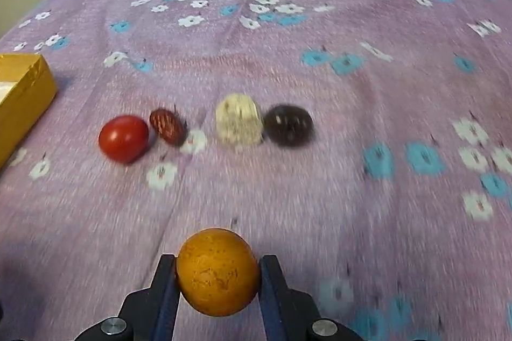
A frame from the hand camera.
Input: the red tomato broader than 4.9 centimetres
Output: No.
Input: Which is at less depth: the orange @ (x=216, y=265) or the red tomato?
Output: The orange.
